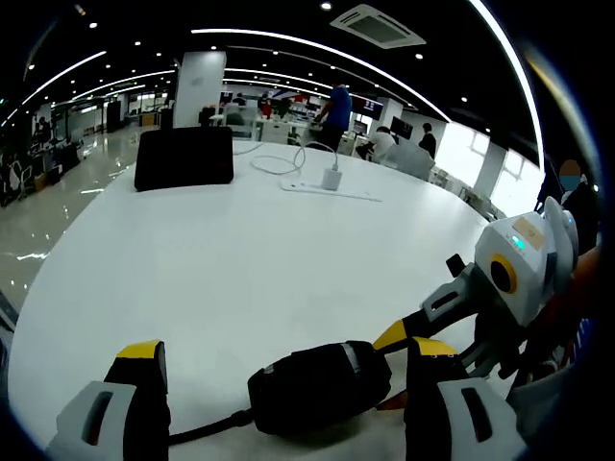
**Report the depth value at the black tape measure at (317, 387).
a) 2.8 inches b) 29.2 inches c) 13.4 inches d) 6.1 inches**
a)

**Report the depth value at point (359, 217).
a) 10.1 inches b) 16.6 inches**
b)

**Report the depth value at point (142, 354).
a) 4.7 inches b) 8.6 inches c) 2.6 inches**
c)

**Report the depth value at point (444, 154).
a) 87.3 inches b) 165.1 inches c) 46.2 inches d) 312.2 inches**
b)

